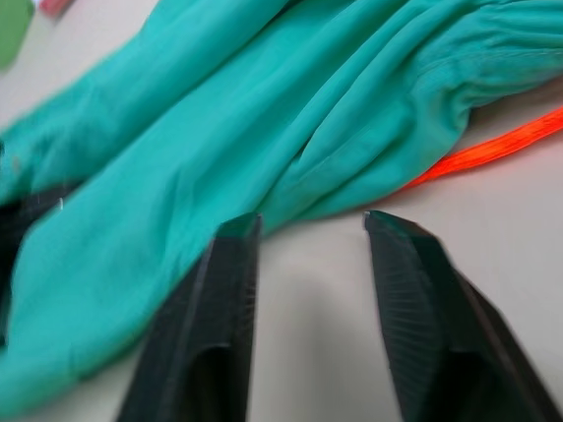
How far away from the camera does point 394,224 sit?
0.283ft

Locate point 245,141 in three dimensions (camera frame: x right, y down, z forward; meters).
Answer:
(-0.012, -0.023, 0.128)

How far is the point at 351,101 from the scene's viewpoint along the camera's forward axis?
0.109 metres

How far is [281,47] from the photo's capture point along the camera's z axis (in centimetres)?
14.2

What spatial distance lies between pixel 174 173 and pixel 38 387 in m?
0.094

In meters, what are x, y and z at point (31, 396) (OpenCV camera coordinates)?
(-0.093, 0.070, 0.145)

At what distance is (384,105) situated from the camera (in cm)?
11.0

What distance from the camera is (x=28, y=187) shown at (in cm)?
21.0

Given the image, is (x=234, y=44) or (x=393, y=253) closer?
(x=393, y=253)

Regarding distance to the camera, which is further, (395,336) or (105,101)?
(105,101)

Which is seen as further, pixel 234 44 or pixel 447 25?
pixel 234 44

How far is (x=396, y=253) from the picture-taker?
78 millimetres

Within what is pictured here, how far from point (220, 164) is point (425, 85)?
0.224 ft

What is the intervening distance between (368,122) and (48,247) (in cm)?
14.1

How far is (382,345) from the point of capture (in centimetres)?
8.7

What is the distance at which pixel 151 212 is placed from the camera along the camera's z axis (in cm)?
13.9

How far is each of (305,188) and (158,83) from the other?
9.4 centimetres

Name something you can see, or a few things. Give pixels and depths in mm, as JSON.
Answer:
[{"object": "orange drawstring", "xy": [507, 140], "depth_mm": 101}]
